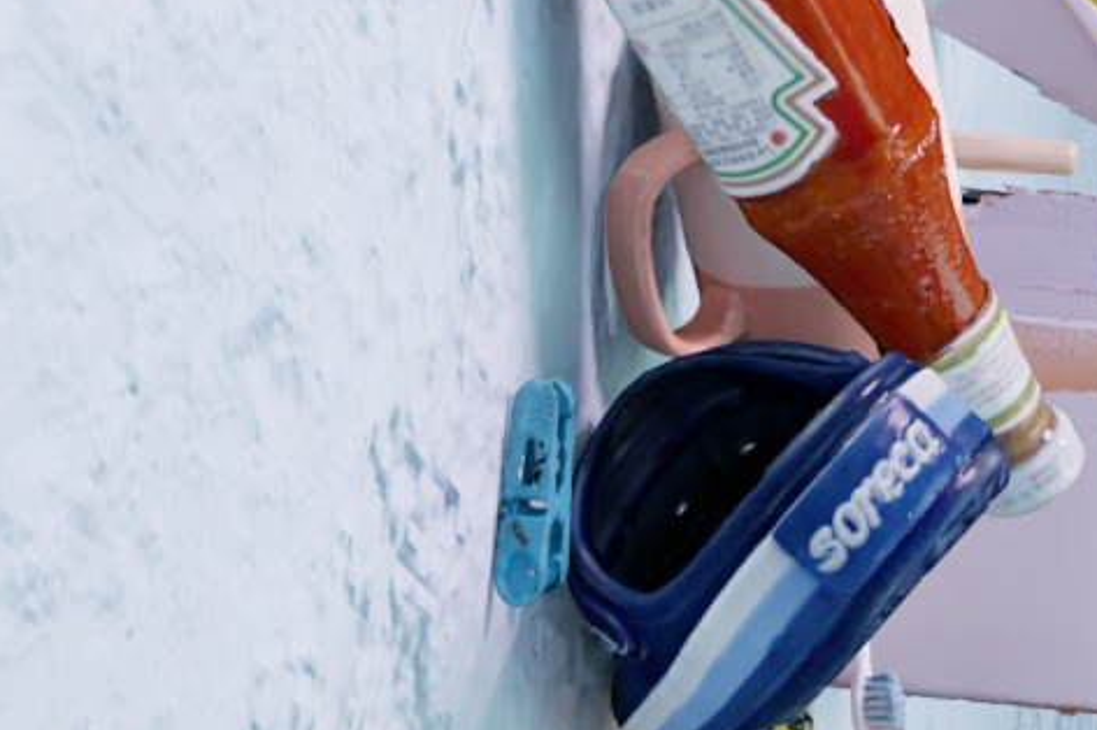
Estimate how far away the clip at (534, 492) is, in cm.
51.5
